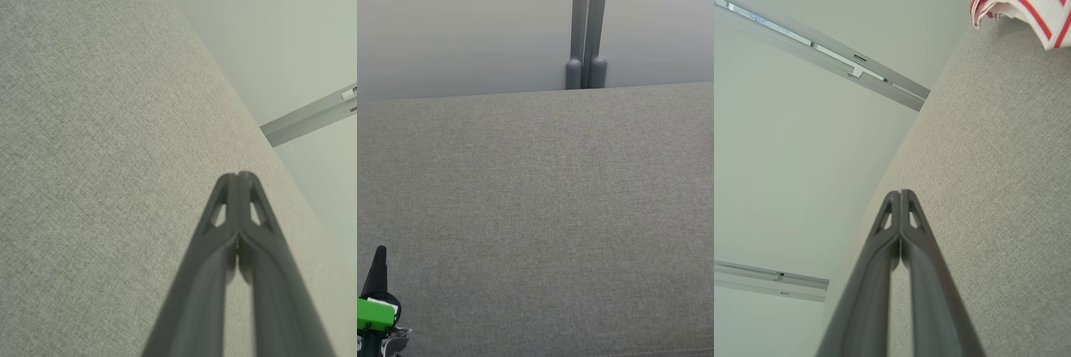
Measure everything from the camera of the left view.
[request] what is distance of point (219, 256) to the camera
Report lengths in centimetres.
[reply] about 7.1 centimetres
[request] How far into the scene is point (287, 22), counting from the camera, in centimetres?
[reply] about 64.5 centimetres
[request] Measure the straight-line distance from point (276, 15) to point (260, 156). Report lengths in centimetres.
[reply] about 37.5 centimetres
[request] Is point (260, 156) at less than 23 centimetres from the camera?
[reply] nope
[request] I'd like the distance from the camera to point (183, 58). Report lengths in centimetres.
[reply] about 35.5 centimetres
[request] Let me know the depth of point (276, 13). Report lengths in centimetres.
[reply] about 63.9 centimetres
